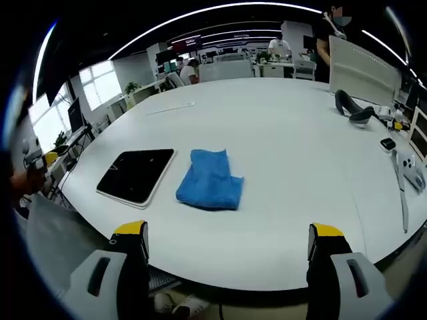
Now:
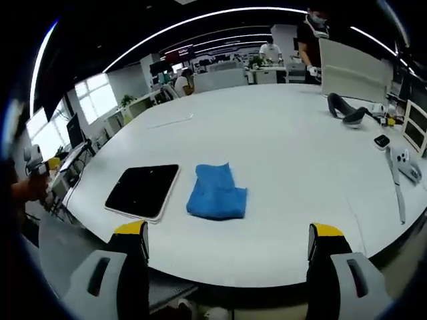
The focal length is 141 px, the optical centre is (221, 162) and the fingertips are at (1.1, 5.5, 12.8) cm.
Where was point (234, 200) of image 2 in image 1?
[228, 189]
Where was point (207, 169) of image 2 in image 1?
[202, 154]
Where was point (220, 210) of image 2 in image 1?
[212, 199]
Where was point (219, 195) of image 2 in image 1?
[213, 183]
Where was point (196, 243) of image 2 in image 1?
[184, 233]
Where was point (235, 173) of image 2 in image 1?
[233, 161]
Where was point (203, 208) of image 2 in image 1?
[194, 196]
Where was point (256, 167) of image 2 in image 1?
[256, 157]
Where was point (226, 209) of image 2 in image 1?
[219, 199]
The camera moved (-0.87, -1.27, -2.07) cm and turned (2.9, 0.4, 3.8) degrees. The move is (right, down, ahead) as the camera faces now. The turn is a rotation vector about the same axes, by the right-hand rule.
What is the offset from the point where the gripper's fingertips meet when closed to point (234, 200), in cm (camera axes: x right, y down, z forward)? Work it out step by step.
Same point in image 1: (228, 189)
Lens distortion: small
Without the rotation = (228, 189) rotated by (-2.9, -0.4, -3.8) degrees = (229, 196)
Shift in x = 229 - 234 = -5 px, too small to triangulate
Estimated depth: about 23.4 cm
Right of the camera: about 2.3 cm
Down from the camera: about 6.5 cm
Offset = (right, down, depth) - fingertips = (2.3, 6.5, 23.4) - (1.1, 5.5, 12.8) = (1.2, 1.0, 10.6) cm
Between the fingers? no
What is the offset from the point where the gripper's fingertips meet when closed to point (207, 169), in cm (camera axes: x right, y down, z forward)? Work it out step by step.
Same point in image 1: (202, 154)
Lens distortion: small
Without the rotation = (202, 154) rotated by (-2.9, -0.4, -3.8) degrees = (201, 162)
Shift in y = 162 - 169 = -7 px, too small to triangulate
Estimated depth: about 29.5 cm
Right of the camera = (x - centre x) * depth / focal length = (207 - 221) * 29.5 / 141 = -2.9 cm
Down from the camera = (y - centre y) * depth / focal length = (169 - 162) * 29.5 / 141 = 1.5 cm
Offset = (right, down, depth) - fingertips = (-2.9, 1.5, 29.5) - (1.1, 5.5, 12.8) = (-4.0, -4.0, 16.7) cm
Between the fingers? no
